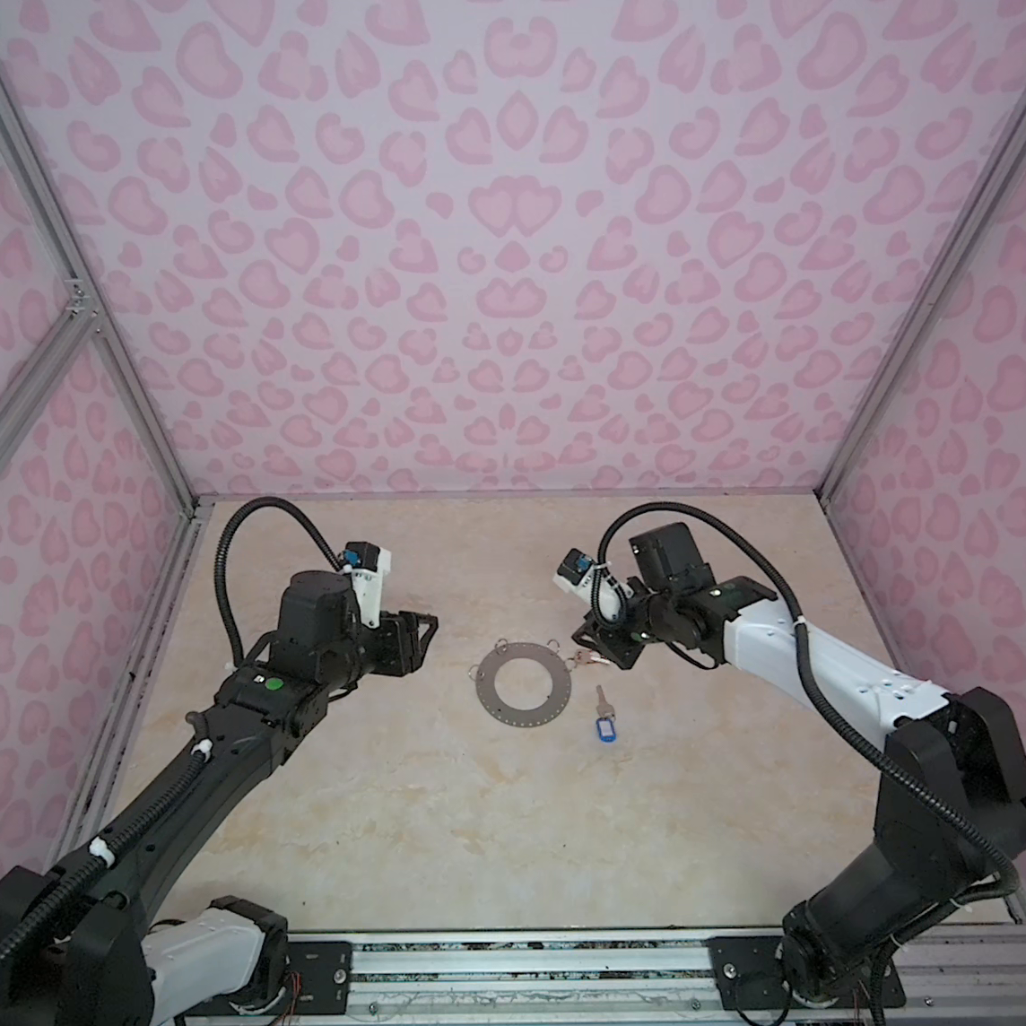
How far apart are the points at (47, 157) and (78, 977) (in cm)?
90.1
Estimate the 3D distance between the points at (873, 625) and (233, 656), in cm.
97.6
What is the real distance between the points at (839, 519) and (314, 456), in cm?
96.7
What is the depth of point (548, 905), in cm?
80.1
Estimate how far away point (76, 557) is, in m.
0.953
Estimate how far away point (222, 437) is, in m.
1.158
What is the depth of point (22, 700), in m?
0.841
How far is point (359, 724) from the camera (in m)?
0.953
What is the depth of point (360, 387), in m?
1.083
